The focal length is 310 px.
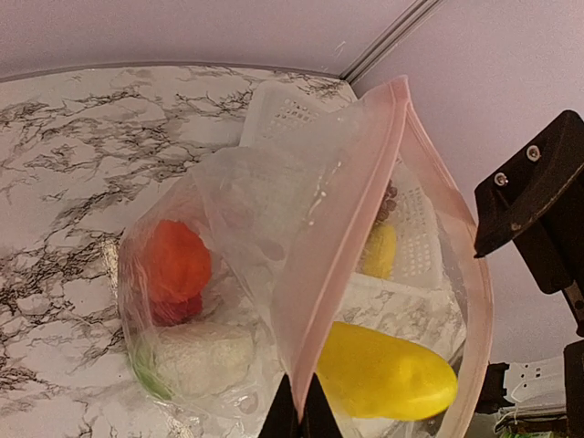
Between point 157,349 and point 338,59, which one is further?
point 338,59

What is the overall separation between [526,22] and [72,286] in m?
0.861

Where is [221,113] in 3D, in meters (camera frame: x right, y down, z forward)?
(-0.124, -0.181, 0.468)

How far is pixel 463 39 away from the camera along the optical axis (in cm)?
52.4

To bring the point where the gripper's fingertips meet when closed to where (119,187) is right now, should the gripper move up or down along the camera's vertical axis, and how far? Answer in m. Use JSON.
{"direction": "up", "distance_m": 0.100}

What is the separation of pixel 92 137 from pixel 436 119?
2.202 feet

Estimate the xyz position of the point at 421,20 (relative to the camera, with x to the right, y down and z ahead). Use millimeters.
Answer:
(291, -482, 576)

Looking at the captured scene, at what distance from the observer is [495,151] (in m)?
0.545

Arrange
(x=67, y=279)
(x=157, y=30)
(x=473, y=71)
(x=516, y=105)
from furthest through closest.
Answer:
1. (x=473, y=71)
2. (x=516, y=105)
3. (x=157, y=30)
4. (x=67, y=279)

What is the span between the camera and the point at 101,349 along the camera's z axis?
261 millimetres

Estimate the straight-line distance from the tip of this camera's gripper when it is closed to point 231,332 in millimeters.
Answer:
169

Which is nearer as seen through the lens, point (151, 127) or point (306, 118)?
point (151, 127)

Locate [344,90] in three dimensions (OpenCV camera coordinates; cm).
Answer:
(11.6, -33.3, 71.0)

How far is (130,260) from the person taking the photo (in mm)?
301

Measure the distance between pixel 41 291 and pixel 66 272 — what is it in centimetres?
3.7

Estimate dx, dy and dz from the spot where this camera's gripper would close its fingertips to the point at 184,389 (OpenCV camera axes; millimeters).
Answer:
(-93, 81, 123)

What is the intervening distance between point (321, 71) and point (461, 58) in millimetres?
336

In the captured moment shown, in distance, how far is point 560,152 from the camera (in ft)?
0.255

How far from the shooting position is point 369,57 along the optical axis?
2.244ft

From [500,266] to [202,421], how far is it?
2.152 feet

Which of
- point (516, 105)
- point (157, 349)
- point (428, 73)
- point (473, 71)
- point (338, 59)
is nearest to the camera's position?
point (157, 349)

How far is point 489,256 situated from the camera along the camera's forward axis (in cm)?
61.0

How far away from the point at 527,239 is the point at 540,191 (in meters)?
0.065

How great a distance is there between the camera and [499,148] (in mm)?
536

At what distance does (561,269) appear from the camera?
0.370 ft

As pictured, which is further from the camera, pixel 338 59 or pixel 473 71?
pixel 338 59

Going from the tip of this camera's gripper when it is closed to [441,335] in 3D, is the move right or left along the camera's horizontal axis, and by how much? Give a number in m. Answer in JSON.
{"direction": "right", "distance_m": 0.296}
